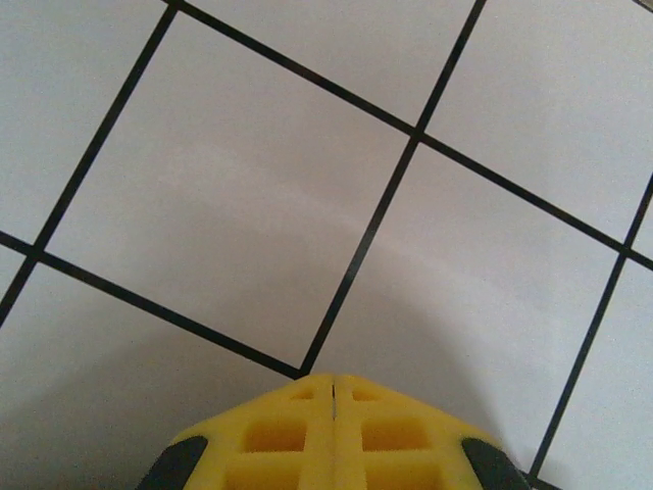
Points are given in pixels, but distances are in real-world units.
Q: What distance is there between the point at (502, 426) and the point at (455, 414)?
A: 20 millimeters.
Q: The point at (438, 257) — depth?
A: 153 millimeters.
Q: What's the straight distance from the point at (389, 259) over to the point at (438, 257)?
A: 19 millimeters.
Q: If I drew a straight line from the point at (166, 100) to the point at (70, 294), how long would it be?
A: 74 millimeters.
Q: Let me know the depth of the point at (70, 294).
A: 135 millimeters.
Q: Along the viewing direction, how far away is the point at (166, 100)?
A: 141 millimeters.
